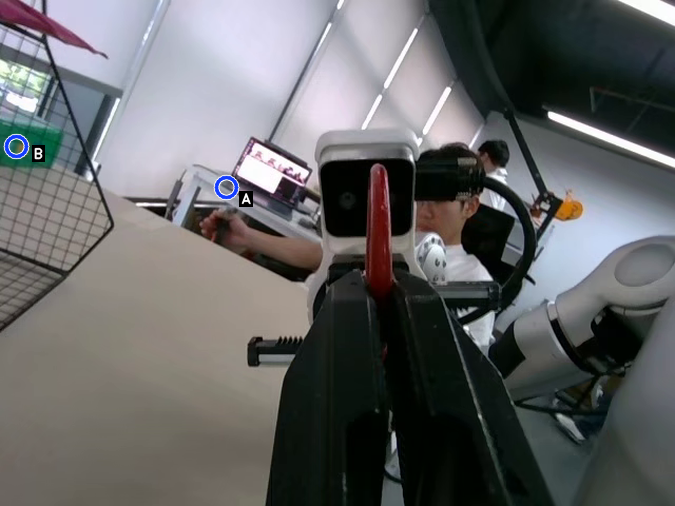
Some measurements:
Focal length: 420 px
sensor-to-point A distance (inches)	57.3
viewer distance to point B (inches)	23.2
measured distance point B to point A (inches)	34.4
